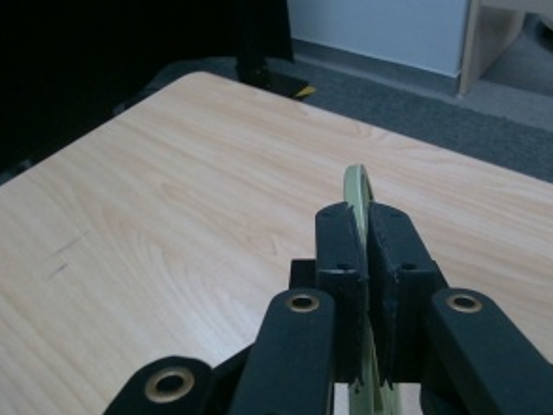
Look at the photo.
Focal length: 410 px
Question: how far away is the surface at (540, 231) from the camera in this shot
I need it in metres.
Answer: Maybe 0.298 m.

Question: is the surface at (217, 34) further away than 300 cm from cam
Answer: nope

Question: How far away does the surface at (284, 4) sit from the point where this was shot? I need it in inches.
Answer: It's roughly 55.8 in from the lens.

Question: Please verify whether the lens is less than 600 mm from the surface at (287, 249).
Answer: yep

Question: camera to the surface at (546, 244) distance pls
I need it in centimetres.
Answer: 28.9 cm.

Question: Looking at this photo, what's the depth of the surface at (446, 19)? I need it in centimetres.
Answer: Roughly 128.6 cm from the viewpoint.

